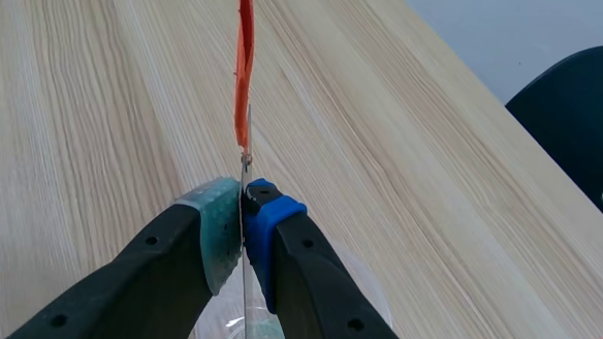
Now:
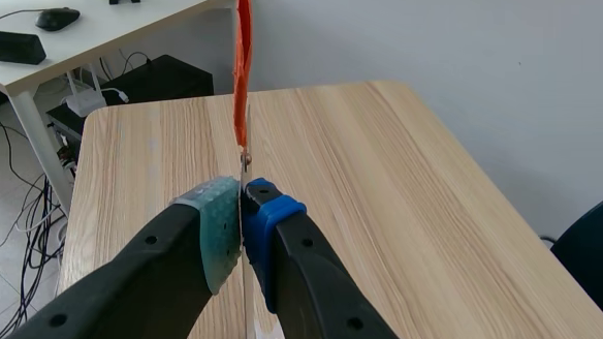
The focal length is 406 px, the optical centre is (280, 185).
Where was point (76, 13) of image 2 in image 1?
out of view
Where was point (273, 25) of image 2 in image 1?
out of view
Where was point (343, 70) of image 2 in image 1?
out of view
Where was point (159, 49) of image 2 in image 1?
out of view
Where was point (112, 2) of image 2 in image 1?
out of view
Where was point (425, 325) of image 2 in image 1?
[409, 194]
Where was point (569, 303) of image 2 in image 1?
[537, 165]
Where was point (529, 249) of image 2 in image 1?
[493, 114]
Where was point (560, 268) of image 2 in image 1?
[523, 132]
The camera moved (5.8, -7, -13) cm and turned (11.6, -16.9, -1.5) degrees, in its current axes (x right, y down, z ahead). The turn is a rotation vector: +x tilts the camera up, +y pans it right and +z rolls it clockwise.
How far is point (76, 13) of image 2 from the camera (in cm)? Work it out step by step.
In image 1: out of view, so can't triangulate
Depth by eye ≈ 96.9 cm
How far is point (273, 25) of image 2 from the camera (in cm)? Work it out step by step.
In image 1: out of view, so can't triangulate
Depth by eye ≈ 122.5 cm
